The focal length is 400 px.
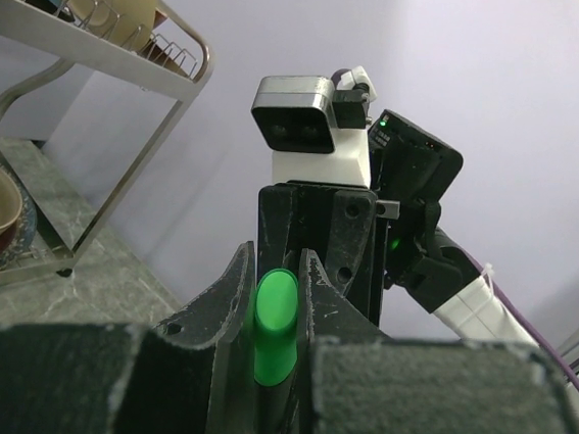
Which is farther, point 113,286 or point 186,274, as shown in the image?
point 186,274

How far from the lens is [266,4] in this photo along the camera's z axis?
72.9cm

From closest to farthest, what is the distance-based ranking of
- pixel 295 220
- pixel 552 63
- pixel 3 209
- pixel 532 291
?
pixel 295 220 < pixel 3 209 < pixel 552 63 < pixel 532 291

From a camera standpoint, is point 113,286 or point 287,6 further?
point 287,6

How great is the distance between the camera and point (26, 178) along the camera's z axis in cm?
72.1

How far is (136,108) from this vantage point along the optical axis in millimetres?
830

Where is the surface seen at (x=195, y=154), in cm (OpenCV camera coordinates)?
(-18.7, -12.4, 80.1)

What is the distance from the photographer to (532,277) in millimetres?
648

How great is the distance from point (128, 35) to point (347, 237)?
334mm

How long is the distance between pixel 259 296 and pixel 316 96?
0.390 feet

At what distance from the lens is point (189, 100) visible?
547mm

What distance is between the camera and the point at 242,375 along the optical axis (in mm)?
85

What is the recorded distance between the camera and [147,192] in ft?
2.759

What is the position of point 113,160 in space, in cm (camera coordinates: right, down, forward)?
(-37.4, -12.0, 85.8)

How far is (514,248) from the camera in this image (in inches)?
25.65

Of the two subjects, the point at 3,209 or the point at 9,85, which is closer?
the point at 3,209

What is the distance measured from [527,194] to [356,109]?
0.558m

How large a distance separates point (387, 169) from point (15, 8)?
0.281 meters

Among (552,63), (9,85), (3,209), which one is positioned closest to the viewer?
(3,209)

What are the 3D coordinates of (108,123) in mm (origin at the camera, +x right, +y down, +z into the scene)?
(-384, -200, 853)

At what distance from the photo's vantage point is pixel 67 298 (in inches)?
23.15

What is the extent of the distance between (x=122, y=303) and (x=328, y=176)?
54.4 centimetres

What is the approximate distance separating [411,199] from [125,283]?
56.3 centimetres
